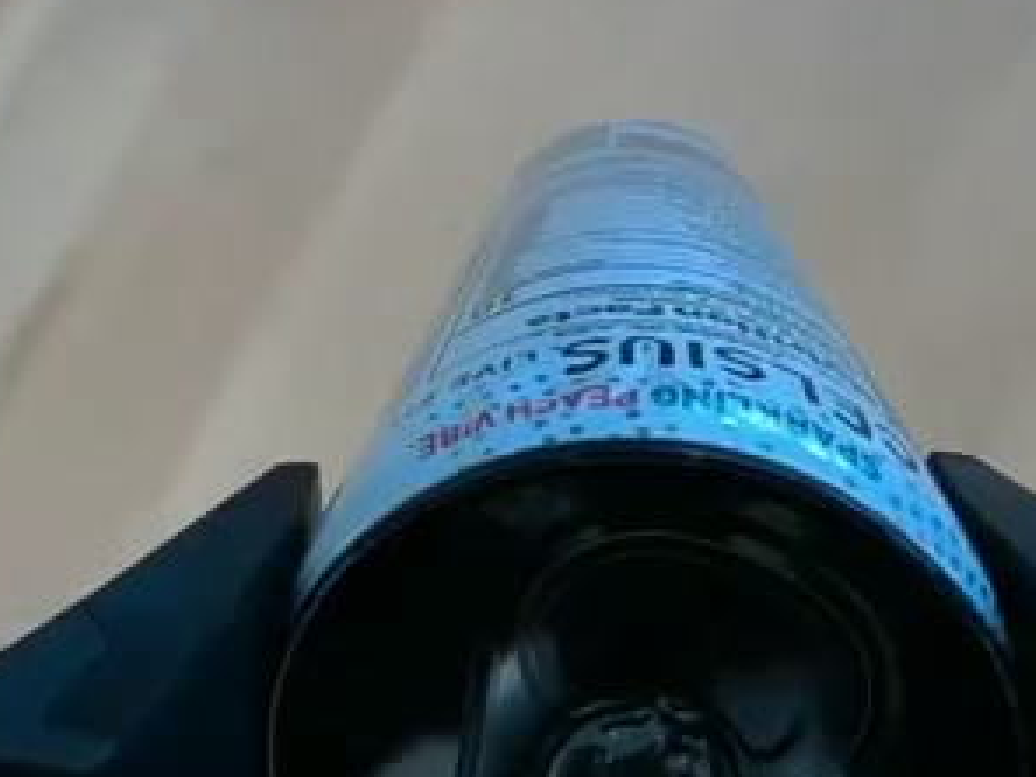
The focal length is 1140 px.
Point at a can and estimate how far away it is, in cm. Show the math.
Position in the image: (649, 715)
Edges: (320, 526), (960, 526)
Span in pixels = 960 - 320 = 640 px
Actual span: about 4.6 cm
Distance = focal length * actual span / span in pixels = 1140 * 4.6 / 640 = 8.2 cm
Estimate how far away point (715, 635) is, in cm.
7.9
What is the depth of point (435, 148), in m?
0.292
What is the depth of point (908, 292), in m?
0.303
